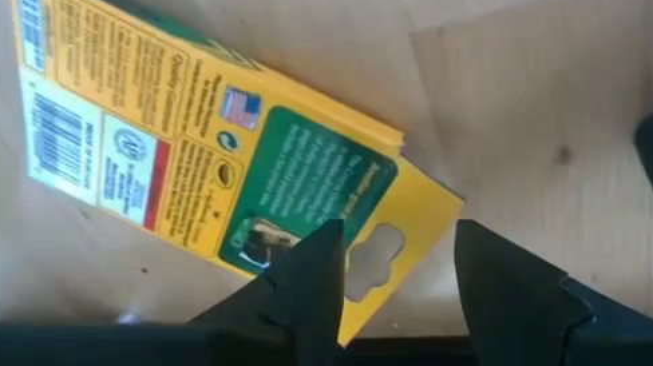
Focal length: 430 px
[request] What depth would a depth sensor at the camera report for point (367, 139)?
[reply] 4.0 inches
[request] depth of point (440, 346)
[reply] 6.1 inches
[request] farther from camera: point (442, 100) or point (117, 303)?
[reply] Point (117, 303)
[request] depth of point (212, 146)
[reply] 4.5 inches
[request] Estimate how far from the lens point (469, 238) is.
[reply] 3.7 inches
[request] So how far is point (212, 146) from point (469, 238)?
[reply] 2.7 inches
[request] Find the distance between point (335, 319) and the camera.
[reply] 3.5 inches
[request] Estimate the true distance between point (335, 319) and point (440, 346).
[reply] 3.2 inches
